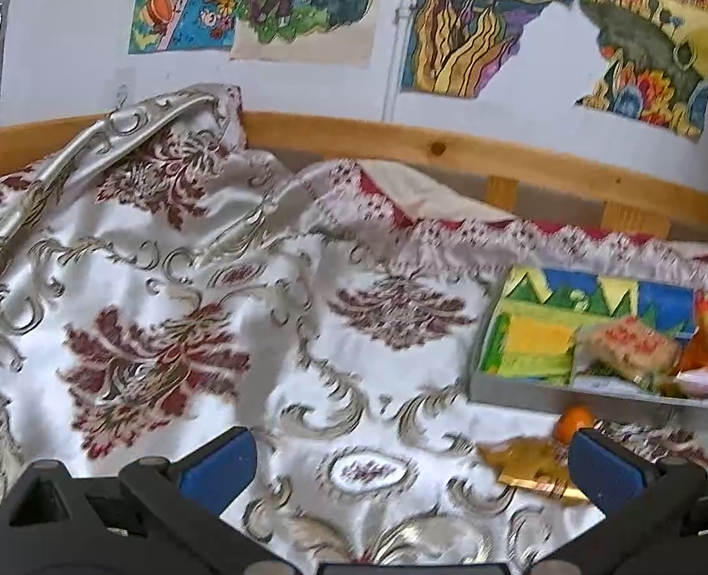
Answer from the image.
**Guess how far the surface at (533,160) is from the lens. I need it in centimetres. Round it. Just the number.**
69

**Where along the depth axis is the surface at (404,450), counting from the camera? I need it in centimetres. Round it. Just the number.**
35

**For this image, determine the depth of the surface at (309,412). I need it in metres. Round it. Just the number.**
0.38

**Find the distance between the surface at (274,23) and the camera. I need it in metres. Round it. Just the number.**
0.77

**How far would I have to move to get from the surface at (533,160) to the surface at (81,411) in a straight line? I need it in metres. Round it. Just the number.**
0.67

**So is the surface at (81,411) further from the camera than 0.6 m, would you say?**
no

